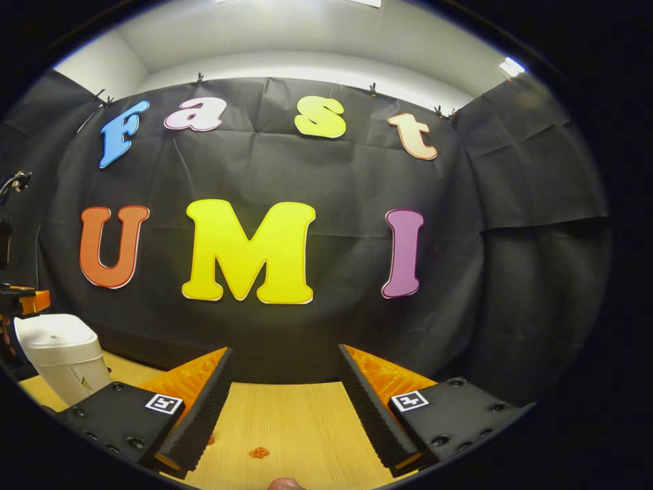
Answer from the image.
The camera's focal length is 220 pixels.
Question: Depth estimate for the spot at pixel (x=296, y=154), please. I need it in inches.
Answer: ~25.2 inches

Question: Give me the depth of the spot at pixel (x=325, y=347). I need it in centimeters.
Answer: ~59.1 centimeters

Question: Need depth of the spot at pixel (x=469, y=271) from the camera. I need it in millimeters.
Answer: ~760 millimeters

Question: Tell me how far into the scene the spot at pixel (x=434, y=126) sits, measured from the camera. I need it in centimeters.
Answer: ~87.9 centimeters

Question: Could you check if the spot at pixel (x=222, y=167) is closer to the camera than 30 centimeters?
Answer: no

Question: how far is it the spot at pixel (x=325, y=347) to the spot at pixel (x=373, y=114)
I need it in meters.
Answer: ~1.037 meters

